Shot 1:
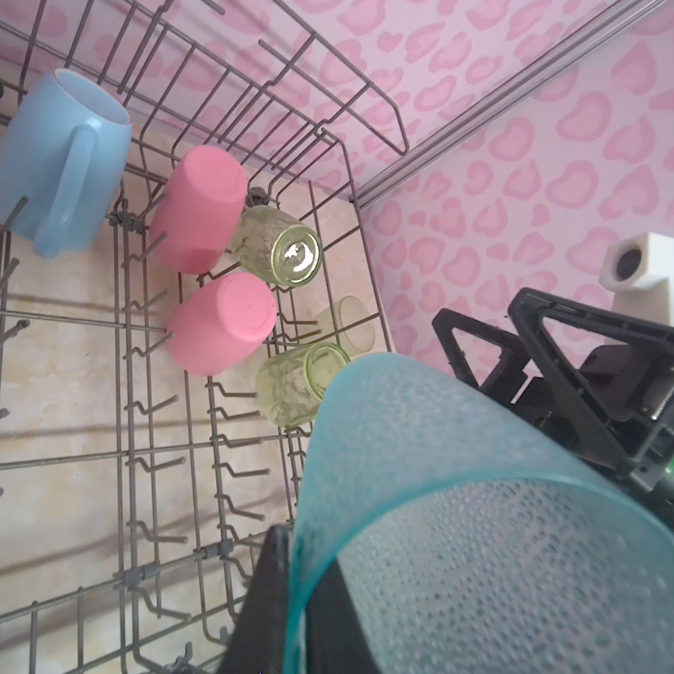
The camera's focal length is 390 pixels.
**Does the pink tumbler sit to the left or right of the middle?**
left

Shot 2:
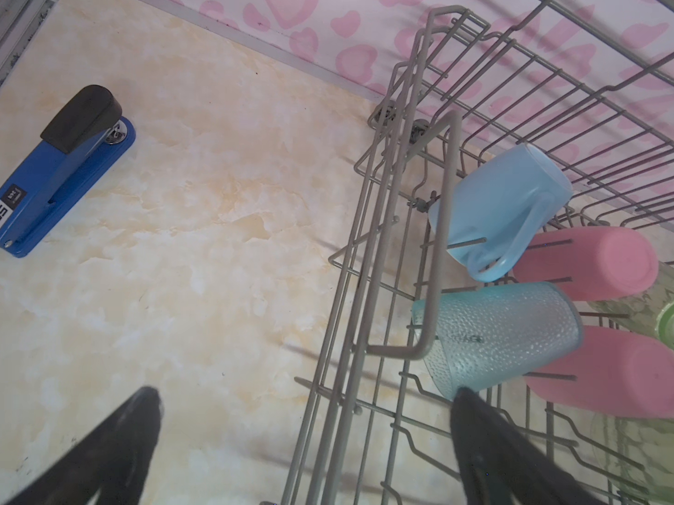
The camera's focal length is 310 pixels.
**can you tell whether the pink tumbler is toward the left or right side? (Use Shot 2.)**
right

